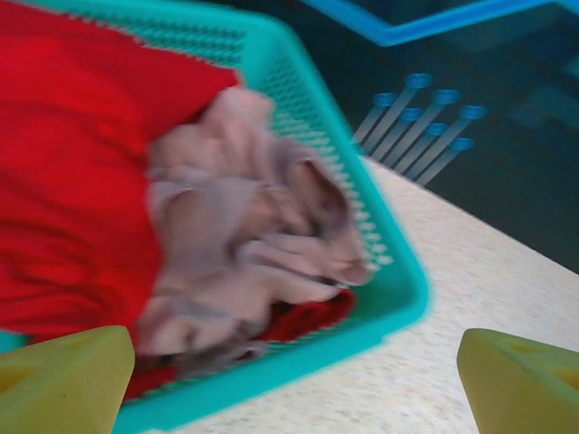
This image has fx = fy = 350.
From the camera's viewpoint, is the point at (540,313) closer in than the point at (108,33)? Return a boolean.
false
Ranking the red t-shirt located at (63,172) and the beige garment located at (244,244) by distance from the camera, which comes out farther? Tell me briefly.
The beige garment sits farther back.
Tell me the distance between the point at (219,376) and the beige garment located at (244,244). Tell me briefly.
Around 88 mm, point to point.
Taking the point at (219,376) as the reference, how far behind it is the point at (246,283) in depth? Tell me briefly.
41 mm.
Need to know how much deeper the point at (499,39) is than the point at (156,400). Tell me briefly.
182 mm more distance.
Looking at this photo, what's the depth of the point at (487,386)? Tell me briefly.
That's 81 mm.
